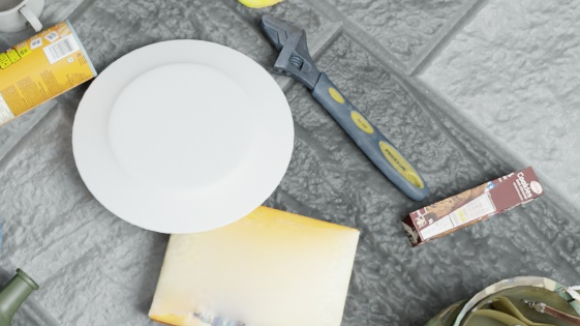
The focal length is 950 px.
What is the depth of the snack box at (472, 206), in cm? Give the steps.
Opposite edges: (406, 232), (538, 179)
Actual size ≈ 15.3 cm
Size in the image = √((538 - 406)² + (232 - 179)²) = 142 px
Distance = focal length × actual size / size in the image = 950 × 15.3 / 142 = 102.4 cm
